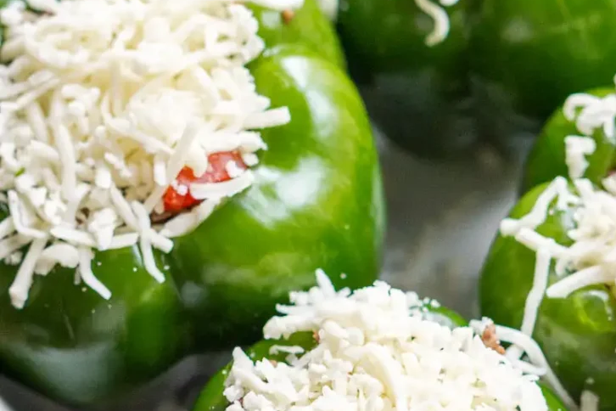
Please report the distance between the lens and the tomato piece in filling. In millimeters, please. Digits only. 370
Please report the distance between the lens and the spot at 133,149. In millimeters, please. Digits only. 367
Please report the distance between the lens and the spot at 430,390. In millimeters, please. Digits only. 336
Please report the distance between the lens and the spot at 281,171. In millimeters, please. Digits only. 379
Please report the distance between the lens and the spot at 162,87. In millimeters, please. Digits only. 372
